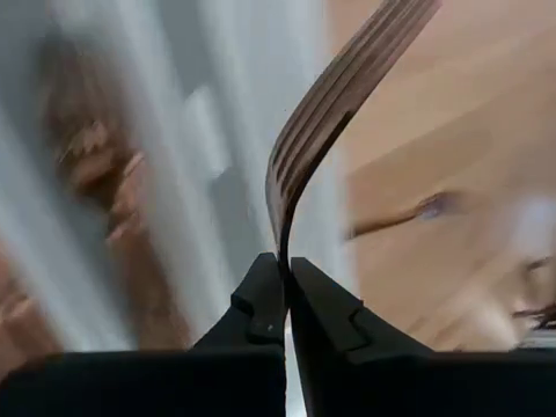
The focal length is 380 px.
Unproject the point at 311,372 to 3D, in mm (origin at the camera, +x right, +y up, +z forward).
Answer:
(7, -34, 77)

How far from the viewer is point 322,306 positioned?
0.244 feet

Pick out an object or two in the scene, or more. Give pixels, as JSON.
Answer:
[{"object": "tines", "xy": [283, 241]}, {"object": "copper fork", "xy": [309, 138]}]

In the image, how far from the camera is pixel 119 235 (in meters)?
0.164

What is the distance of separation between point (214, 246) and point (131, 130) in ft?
0.250

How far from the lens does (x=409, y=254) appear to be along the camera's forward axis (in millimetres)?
351

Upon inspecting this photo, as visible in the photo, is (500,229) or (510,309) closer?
(500,229)

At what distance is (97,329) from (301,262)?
0.117m

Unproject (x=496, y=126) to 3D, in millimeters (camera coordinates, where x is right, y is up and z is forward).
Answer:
(210, 79, 377)

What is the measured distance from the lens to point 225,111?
0.611ft

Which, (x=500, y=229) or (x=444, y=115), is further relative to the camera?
(x=500, y=229)

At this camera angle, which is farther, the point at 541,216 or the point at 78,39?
the point at 541,216

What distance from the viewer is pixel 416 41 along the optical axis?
0.269 meters

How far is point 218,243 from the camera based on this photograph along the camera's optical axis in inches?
8.00

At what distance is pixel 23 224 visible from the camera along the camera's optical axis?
0.135 metres

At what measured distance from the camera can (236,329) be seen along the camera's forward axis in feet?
0.209

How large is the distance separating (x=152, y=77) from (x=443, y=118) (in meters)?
0.249

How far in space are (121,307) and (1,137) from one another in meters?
0.090
